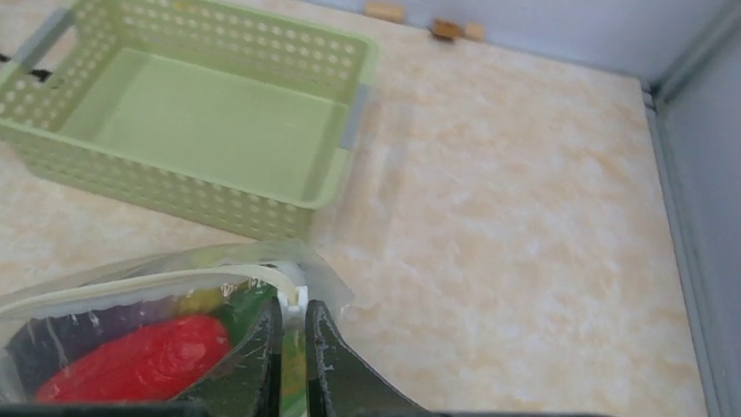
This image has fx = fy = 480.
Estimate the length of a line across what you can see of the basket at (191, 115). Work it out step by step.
Real size ≈ 29.7 cm
Opposite edges: (8, 62), (351, 147)
Size in pixels = √((351 − 8)² + (147 − 62)²) = 353 px
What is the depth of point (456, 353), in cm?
39.6
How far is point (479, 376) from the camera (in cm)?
38.8
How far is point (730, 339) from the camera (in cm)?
42.4
